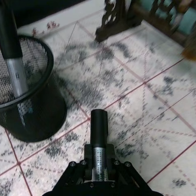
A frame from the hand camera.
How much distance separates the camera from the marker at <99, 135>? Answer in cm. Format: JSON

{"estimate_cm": 16}

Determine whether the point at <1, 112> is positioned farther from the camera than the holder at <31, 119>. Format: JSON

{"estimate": false}

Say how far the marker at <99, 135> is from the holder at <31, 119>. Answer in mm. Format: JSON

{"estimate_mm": 69}

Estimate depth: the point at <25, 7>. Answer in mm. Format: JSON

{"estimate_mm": 363}

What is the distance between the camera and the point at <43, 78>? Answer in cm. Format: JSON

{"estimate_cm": 13}

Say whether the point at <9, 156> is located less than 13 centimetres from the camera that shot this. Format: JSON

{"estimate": false}

